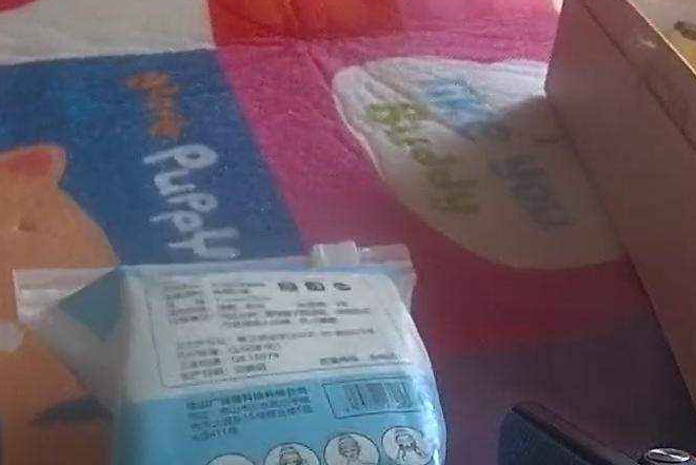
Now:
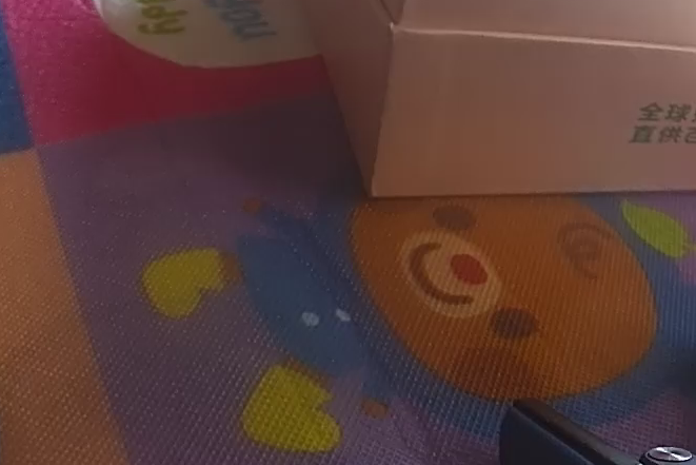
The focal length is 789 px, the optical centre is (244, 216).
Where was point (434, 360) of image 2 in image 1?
out of view
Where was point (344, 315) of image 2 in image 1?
out of view
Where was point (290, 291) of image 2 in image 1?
out of view
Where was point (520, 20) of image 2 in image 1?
out of view
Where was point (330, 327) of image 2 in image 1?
out of view
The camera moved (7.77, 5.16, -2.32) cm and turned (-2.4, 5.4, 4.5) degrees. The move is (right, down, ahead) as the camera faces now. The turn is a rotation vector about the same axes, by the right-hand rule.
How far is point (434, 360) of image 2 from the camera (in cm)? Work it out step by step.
Match in image 1: out of view, so can't triangulate
Depth ≈ 17.1 cm
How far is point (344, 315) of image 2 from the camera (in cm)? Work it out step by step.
Match in image 1: out of view, so can't triangulate
Depth ≈ 18.1 cm
